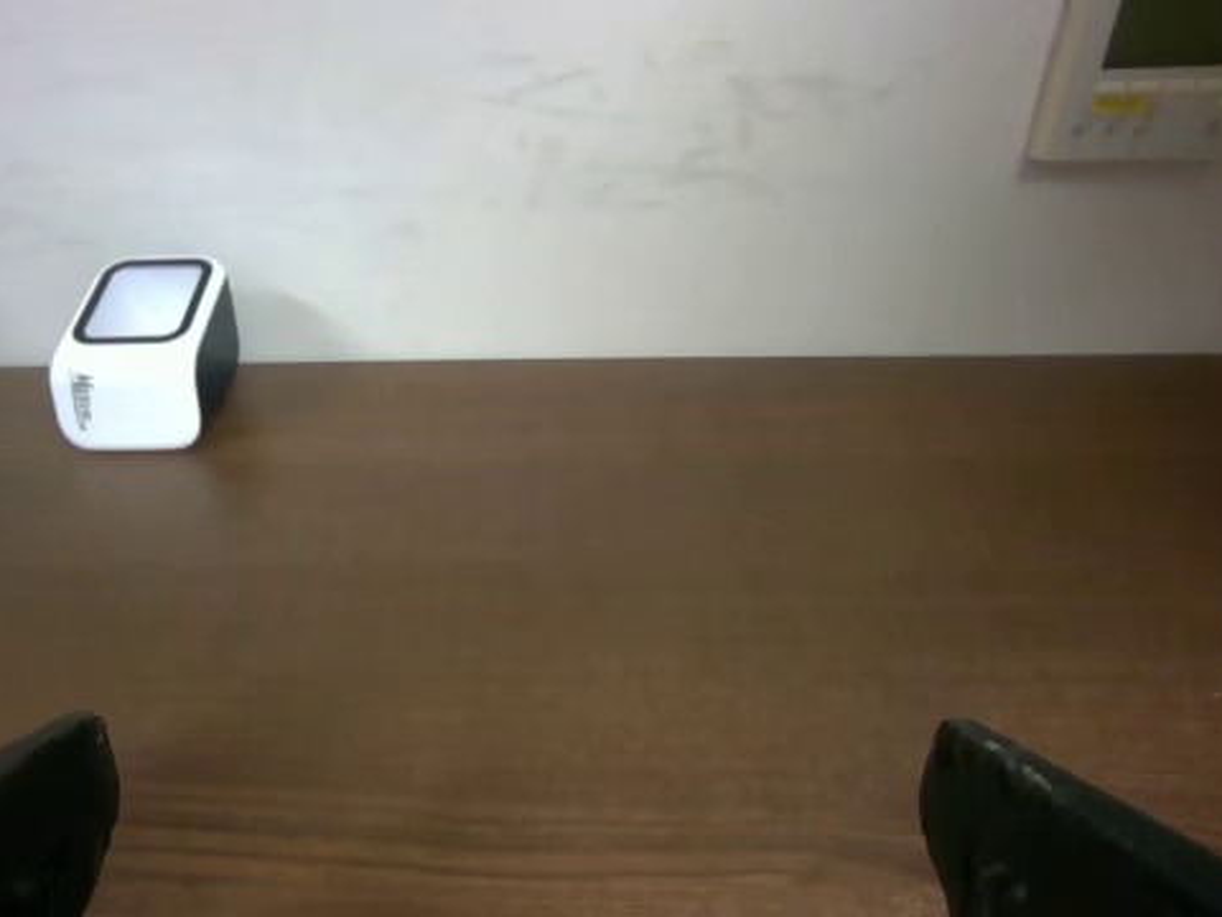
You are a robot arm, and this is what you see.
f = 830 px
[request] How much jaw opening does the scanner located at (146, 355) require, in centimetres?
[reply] 11.5
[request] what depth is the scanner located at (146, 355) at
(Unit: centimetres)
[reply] 49.6
